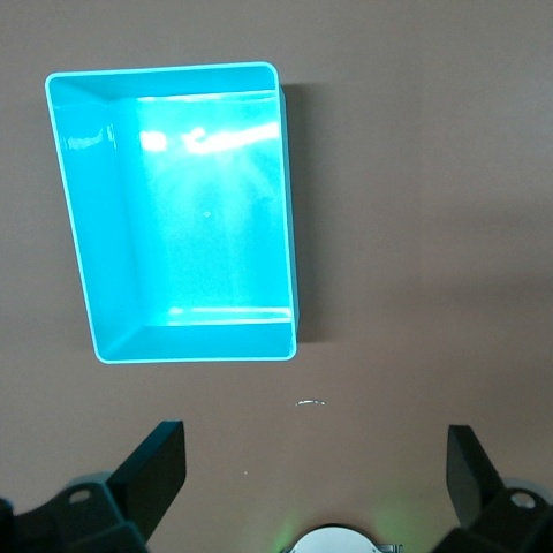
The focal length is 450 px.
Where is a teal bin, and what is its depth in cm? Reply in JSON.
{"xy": [173, 152], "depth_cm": 56.3}
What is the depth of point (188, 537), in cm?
71.1
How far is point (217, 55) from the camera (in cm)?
53.4
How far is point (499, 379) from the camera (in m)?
0.630
